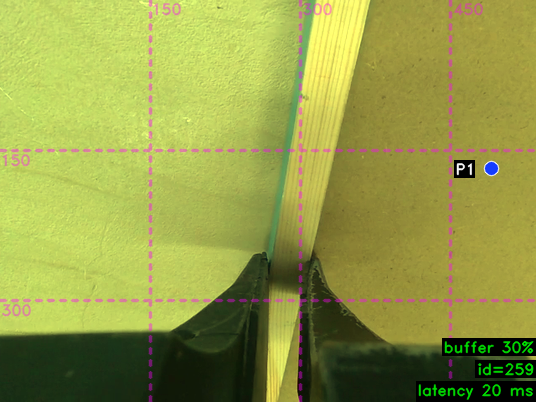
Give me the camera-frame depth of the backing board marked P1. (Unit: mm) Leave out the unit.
143

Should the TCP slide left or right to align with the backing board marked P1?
right

